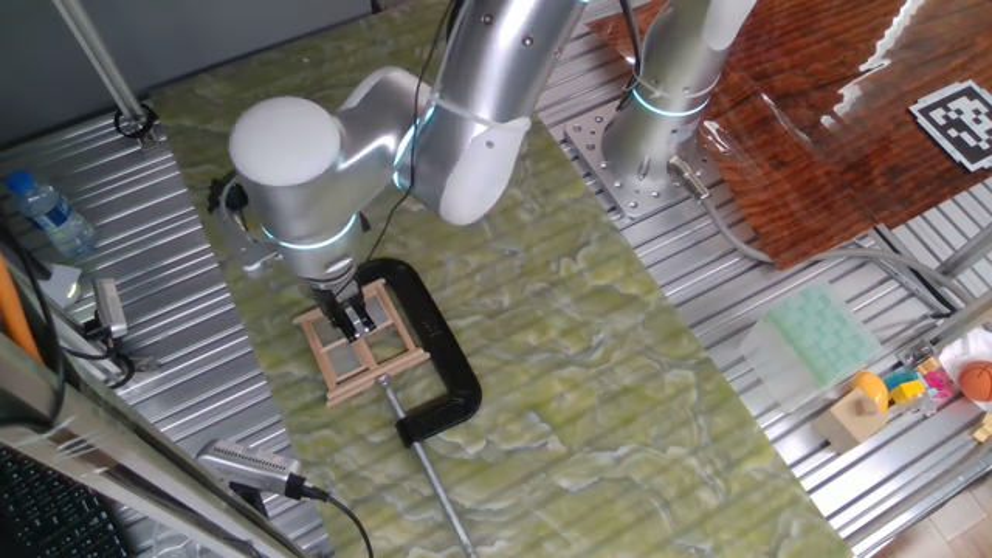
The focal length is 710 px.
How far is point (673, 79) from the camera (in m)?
1.025
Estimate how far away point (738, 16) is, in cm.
92.4
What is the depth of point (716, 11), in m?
0.893
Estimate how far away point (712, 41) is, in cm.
95.2
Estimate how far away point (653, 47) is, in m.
1.015
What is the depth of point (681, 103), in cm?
106.2
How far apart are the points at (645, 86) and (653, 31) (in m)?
0.083
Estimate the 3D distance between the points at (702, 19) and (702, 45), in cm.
5.0
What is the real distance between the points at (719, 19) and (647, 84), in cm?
17.4
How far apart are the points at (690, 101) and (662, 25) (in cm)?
12.7
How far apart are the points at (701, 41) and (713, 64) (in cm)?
6.0
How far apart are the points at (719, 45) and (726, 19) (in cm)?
6.5
